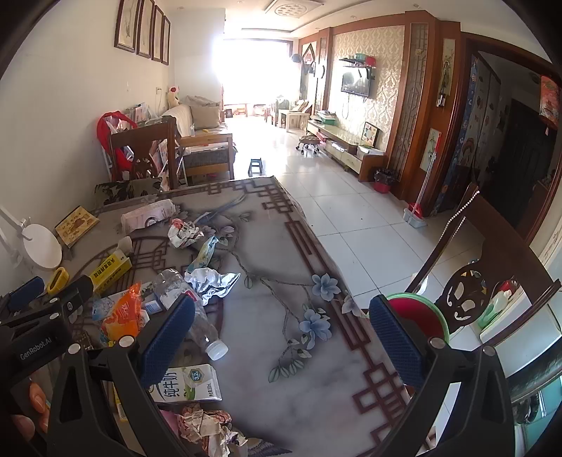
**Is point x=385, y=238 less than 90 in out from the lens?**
yes

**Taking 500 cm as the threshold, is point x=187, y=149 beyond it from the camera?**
no

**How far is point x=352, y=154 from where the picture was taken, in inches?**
104.6 in

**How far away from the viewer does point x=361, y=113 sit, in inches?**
105.6 in

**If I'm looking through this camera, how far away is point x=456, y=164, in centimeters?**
168.4 cm

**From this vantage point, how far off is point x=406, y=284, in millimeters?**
1353 mm

